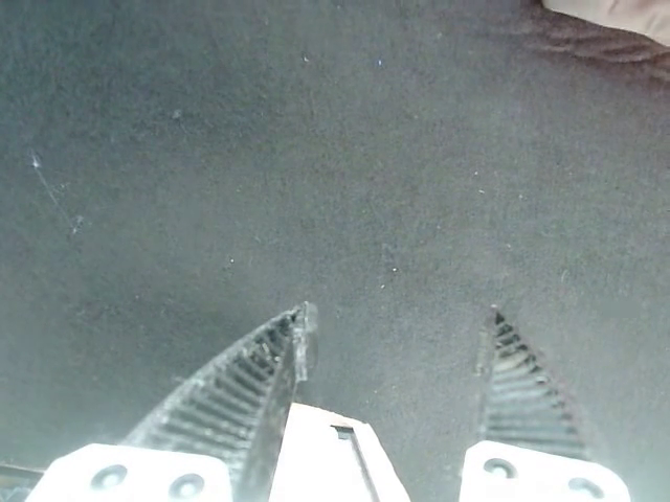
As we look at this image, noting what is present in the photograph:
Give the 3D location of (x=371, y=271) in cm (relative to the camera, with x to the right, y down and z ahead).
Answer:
(1.2, 1.0, 24.0)

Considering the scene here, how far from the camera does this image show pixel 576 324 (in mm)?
250

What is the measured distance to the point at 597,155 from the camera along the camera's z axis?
239 mm

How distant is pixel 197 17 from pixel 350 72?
0.075 metres

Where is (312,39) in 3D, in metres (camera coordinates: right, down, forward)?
(-0.016, -0.101, 0.225)

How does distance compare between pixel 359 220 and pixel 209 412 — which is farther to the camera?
pixel 359 220

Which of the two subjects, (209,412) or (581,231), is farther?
(581,231)

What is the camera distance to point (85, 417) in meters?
0.239

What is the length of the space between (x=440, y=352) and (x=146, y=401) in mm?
153

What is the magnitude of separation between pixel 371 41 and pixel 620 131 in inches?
5.22

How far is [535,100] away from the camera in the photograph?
23.4 centimetres

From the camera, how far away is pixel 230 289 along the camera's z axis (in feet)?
0.778

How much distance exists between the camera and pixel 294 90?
0.228 m

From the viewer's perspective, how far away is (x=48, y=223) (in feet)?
0.749

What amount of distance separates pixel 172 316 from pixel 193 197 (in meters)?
0.061

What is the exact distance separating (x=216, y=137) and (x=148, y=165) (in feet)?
0.116

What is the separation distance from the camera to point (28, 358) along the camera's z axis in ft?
0.770

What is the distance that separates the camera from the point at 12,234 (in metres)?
0.228

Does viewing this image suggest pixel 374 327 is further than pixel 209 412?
Yes

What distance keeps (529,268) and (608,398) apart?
8.6 cm

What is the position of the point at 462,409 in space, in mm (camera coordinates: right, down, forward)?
(61, 84, 251)
